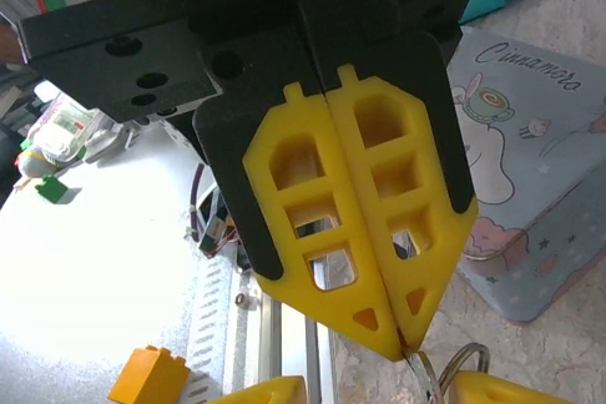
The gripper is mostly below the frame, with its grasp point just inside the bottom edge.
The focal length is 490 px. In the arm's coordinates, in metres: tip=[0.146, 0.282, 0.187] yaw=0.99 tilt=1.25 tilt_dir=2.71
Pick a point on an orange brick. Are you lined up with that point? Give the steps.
Orange brick: pixel (147, 380)
Going straight down, the gripper lands: below the image
Offset right in the image ≈ -0.241 m
Offset up in the image ≈ 0.114 m
Image right, in the arm's axes = (cos(yaw), sin(yaw)) = (cos(0.99), sin(0.99)) = (0.549, 0.836)
Image up, in the arm's axes = (-sin(yaw), cos(yaw)) = (-0.836, 0.549)
Move = offset right × image right + offset up × image up = -0.241 × (0.549, 0.836) + 0.114 × (-0.836, 0.549) = (-0.228, -0.139) m
Target = tip + move = (0.146, 0.282) + (-0.228, -0.139) = (-0.082, 0.143) m
Length of the move = √((-0.228)² + (-0.139)²) = 0.267 m
Lined up (within 0.02 m)? 0.267 ≥ 0.02, so no
